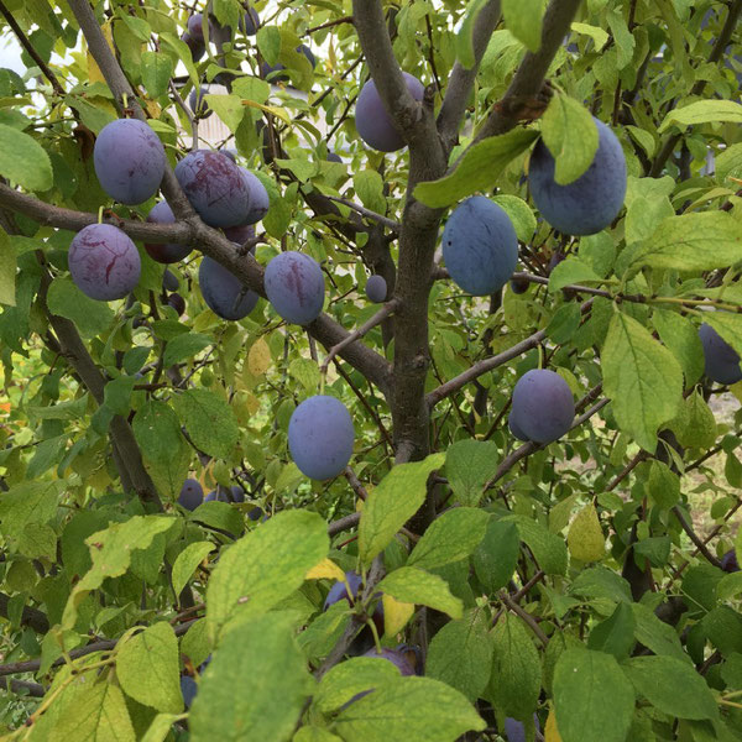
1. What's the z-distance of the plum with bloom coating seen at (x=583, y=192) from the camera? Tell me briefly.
Estimated at 46.5 centimeters.
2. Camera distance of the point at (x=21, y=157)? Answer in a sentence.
It's about 47.0 centimeters away.
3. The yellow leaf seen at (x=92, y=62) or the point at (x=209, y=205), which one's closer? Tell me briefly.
The point at (x=209, y=205), I think.
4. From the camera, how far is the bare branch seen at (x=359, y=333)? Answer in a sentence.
Its depth is about 53.8 centimeters.
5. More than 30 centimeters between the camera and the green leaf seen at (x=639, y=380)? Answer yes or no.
Yes
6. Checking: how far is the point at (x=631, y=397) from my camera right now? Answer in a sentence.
It's about 45.5 centimeters away.
